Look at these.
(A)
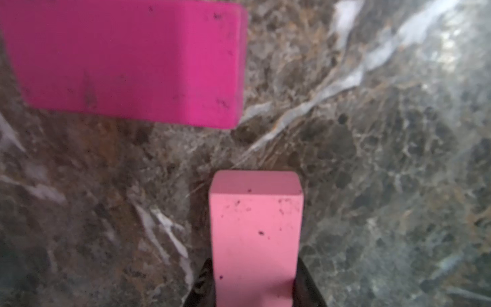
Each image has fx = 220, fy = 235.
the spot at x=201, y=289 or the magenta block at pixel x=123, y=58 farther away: spot at x=201, y=289
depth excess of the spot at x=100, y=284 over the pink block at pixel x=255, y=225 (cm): 5
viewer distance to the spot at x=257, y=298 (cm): 8
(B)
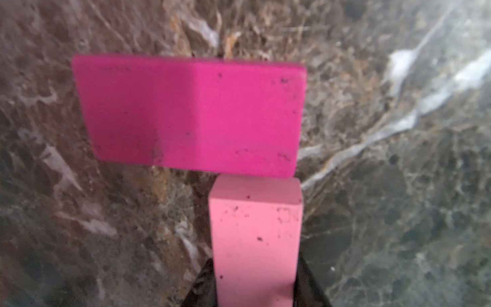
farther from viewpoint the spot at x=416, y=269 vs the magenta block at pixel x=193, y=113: spot at x=416, y=269
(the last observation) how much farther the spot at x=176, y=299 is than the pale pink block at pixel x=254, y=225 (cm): 5
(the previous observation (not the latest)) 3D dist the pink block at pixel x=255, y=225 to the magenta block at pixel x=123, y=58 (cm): 6
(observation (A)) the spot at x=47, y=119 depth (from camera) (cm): 8
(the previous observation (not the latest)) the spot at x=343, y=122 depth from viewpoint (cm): 7
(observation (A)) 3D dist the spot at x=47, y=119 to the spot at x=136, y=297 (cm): 9
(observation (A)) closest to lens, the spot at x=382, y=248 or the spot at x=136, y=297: spot at x=382, y=248
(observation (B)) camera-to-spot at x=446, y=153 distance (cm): 7
